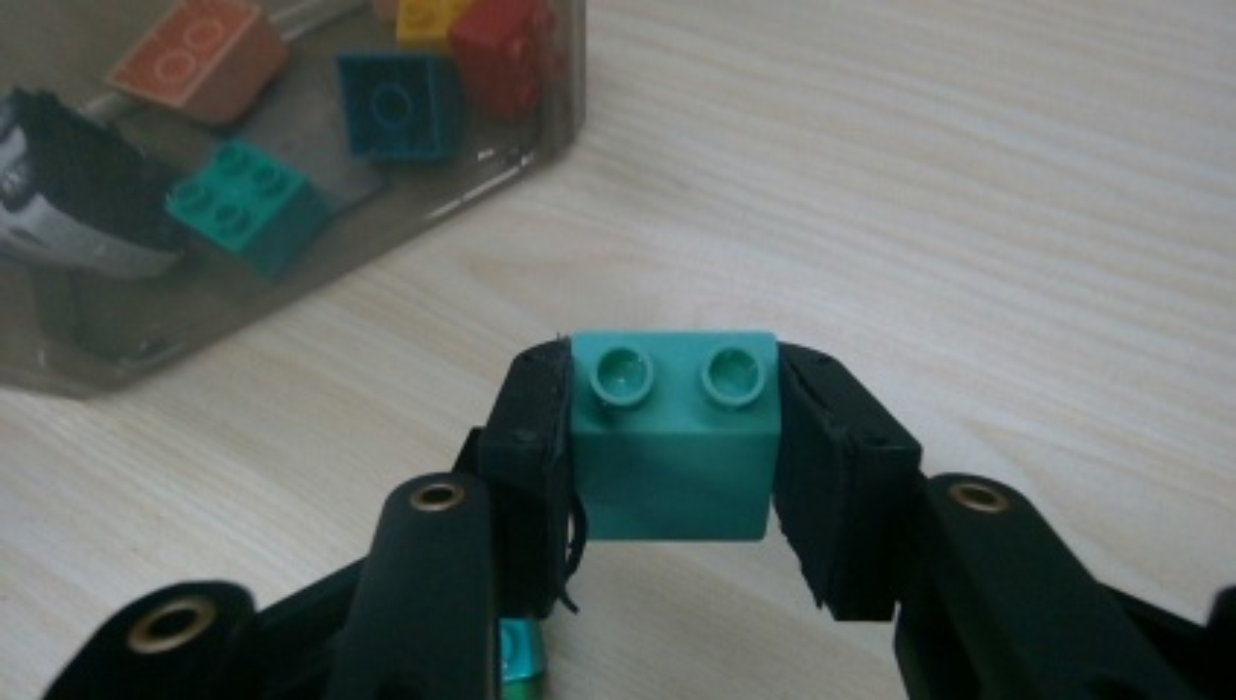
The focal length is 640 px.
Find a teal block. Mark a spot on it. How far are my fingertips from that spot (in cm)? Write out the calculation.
Where the fingertips would meet: pixel (666, 386), depth ≈ 11.2 cm
Teal block: pixel (674, 401), depth ≈ 9.3 cm
Ahead = object depth - fingertip depth = 9.3 - 11.2 = -1.9 cm
Right of the fingertips ≈ 0.0 cm
Down from the fingertips ≈ 0.1 cm
Total distance = √(ahead² + right² + down²) = √((-1.9)² + 0.0² + 0.1²) = 1.9 cm
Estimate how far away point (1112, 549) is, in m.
0.16
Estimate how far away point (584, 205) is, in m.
0.21
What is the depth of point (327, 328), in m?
0.20
